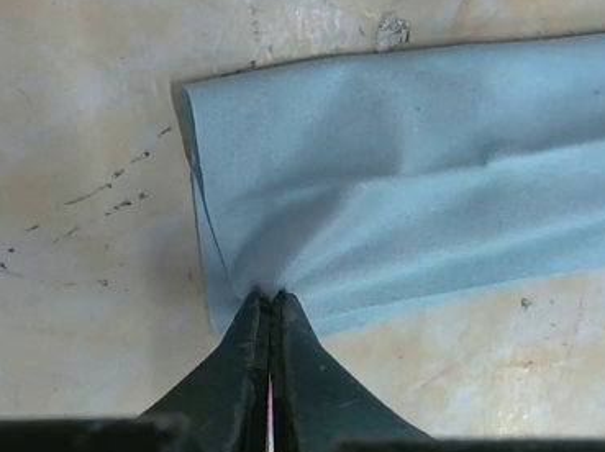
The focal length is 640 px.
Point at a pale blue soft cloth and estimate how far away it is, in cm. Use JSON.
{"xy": [371, 185], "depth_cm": 14.6}
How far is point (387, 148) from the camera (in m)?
0.146
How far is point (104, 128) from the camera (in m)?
0.129
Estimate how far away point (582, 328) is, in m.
0.196
